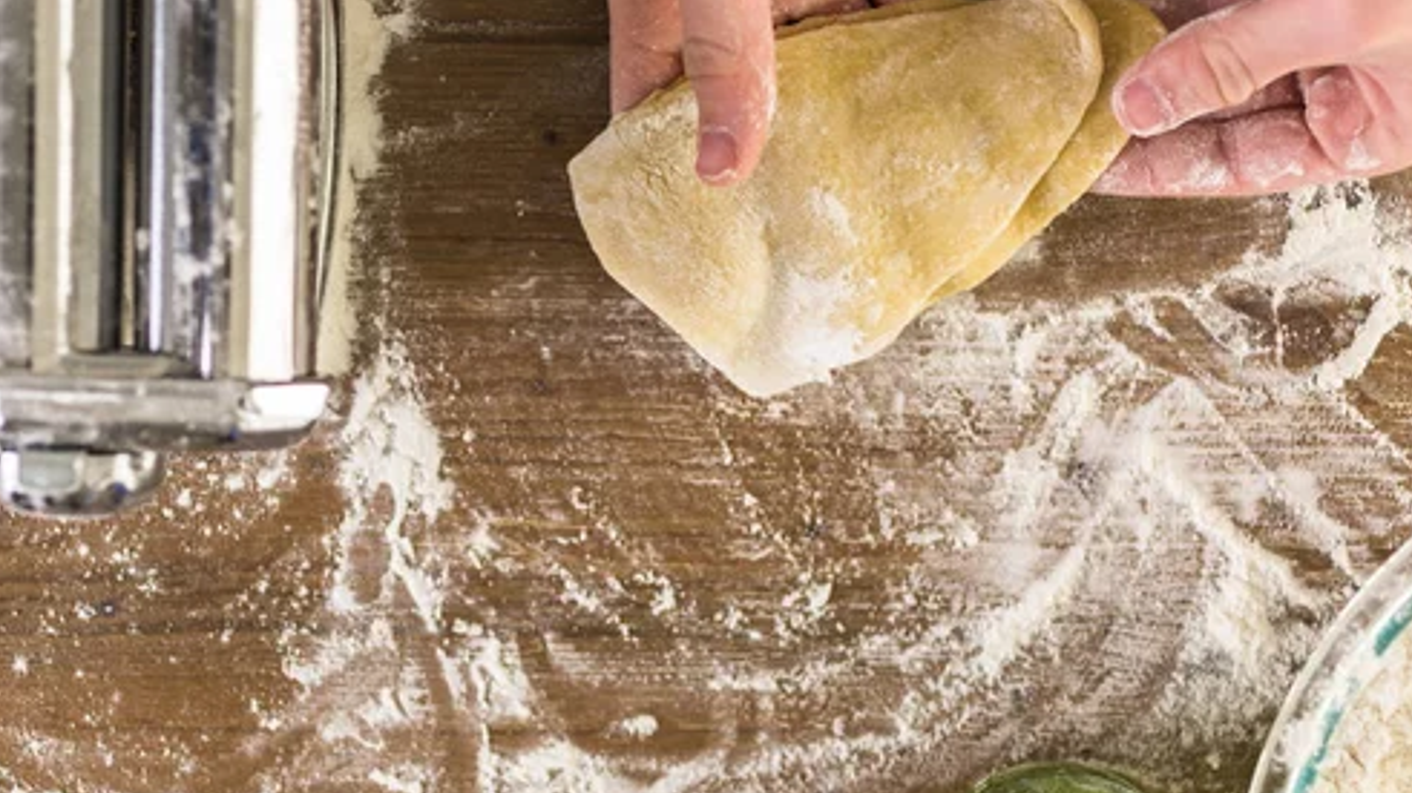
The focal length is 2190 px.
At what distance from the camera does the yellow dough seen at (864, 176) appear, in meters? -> About 0.561 m.
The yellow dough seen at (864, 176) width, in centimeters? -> About 7.7 cm.
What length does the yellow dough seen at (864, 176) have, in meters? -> About 0.150 m.
